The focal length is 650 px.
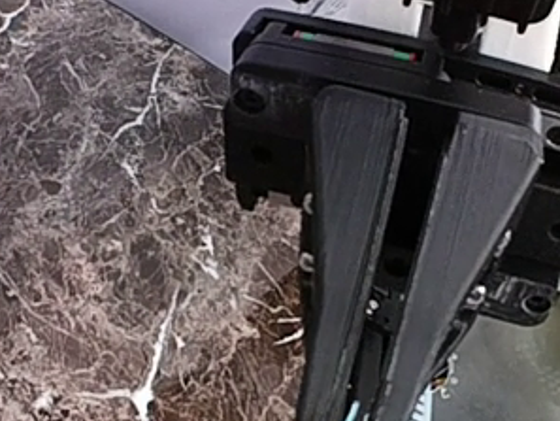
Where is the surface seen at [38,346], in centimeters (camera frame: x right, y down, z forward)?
(-15.2, 8.3, 38.1)

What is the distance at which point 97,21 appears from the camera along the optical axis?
0.65m

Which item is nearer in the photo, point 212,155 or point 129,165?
point 129,165

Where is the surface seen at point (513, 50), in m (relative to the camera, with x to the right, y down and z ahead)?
(0.063, -0.045, 0.166)

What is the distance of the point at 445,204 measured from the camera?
0.410ft

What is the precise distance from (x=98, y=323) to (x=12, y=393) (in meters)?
0.08

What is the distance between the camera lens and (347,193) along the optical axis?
0.421 feet

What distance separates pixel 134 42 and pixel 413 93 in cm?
57.0

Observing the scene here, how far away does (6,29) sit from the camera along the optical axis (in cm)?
56.1

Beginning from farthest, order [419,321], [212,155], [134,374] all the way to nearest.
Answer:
[212,155], [134,374], [419,321]

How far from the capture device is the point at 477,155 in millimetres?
129

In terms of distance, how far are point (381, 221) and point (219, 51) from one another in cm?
68.5

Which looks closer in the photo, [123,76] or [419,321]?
[419,321]

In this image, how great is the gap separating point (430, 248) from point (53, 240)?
0.37 m

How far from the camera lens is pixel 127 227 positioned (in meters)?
0.49

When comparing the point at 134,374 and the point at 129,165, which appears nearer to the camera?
the point at 134,374

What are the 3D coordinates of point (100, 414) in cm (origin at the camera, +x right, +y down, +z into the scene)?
(-11.1, 12.4, 37.5)

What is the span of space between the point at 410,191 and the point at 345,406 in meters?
0.06

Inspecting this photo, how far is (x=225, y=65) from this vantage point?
78.2 cm

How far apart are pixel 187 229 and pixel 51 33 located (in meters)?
0.25

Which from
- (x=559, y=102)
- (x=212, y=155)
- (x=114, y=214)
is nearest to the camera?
(x=559, y=102)

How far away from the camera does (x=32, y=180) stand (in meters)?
0.46

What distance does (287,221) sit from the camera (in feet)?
1.98
